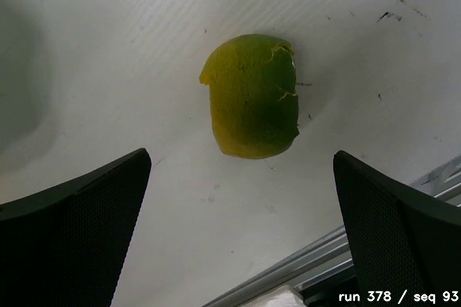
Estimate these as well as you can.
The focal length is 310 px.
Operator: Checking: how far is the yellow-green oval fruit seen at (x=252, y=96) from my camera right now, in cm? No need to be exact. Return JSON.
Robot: {"result_cm": 16}
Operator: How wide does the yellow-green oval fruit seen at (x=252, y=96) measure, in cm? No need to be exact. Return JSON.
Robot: {"result_cm": 5}
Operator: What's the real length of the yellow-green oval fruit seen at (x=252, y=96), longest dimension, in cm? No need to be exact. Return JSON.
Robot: {"result_cm": 7}
